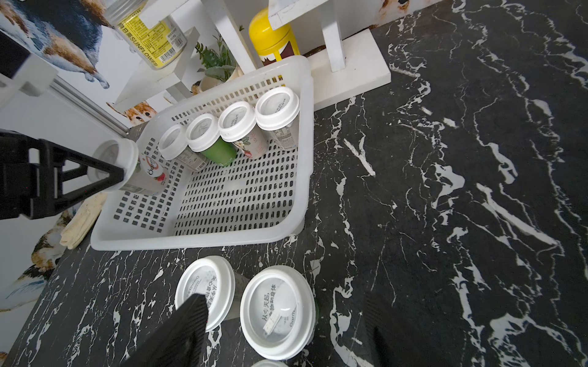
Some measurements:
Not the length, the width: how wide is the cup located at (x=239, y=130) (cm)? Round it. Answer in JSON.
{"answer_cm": 6}

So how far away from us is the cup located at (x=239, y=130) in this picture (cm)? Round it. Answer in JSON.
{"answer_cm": 32}

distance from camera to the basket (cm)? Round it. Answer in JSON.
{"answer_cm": 36}

